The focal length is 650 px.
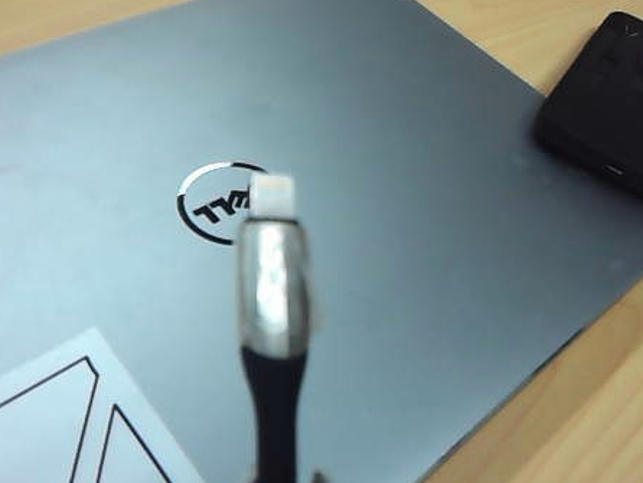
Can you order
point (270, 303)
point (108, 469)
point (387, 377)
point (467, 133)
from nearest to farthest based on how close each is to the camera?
point (270, 303) < point (108, 469) < point (387, 377) < point (467, 133)

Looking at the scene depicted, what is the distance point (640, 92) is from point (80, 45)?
258mm

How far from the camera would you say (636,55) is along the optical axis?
33.7cm

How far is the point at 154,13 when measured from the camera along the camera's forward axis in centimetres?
30.5

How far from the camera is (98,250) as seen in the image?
0.719 feet

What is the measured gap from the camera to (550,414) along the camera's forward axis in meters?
0.22

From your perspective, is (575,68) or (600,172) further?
(575,68)

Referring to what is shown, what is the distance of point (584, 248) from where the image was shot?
25.1 centimetres

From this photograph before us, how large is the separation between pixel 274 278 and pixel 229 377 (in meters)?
0.12

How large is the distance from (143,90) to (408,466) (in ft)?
0.59

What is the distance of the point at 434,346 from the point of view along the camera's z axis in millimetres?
214

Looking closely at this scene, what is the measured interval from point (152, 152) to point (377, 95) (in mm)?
103

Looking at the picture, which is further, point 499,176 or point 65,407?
point 499,176

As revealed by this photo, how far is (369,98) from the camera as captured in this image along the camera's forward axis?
0.29 m

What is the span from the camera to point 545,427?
0.725 ft

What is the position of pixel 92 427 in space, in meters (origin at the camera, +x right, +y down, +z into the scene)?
(-0.062, 0.051, 0.183)

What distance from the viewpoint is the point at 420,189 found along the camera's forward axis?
0.847ft

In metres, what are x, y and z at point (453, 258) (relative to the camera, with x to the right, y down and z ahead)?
(0.048, 0.006, 0.238)

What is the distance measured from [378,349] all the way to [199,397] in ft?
0.19

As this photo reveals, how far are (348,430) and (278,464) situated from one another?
0.349 ft

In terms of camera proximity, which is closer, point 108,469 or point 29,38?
point 108,469

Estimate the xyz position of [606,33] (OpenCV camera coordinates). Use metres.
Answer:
(0.154, -0.112, 0.347)

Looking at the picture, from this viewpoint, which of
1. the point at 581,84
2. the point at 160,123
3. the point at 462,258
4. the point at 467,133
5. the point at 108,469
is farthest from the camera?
the point at 581,84
